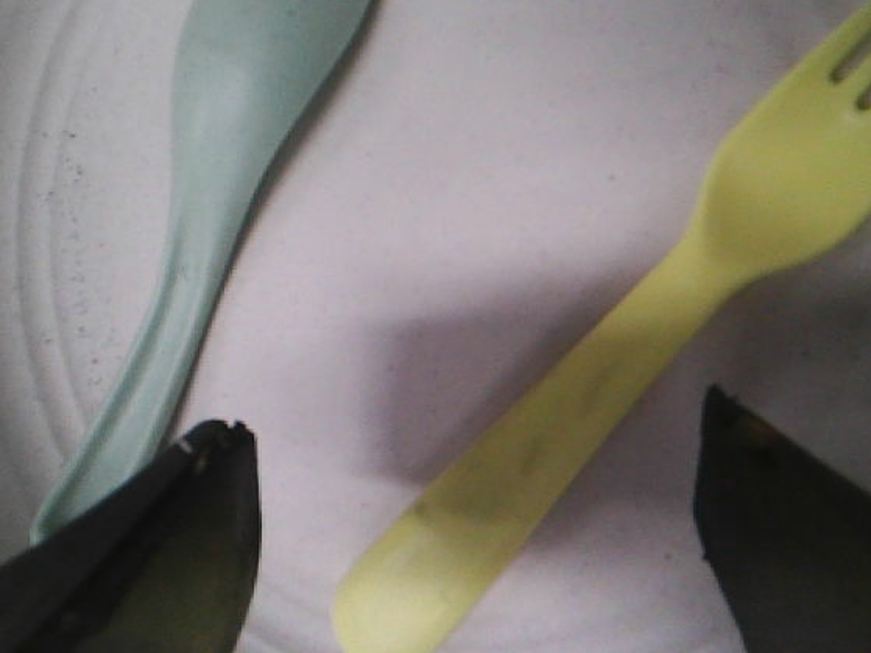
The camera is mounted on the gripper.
Input: Which horizontal direction should the grey-green spoon at x=282, y=2 be moved so that it is in the centre of the image, not off to one side?
Output: Right.
Input: To drag the plate at x=500, y=162 across to the grey-green spoon at x=282, y=2, does it go up or down in the image?
Output: Up.
Input: Looking at the picture, would you say the grey-green spoon at x=282, y=2 is left or right of the plate at x=500, y=162?
Output: Left.
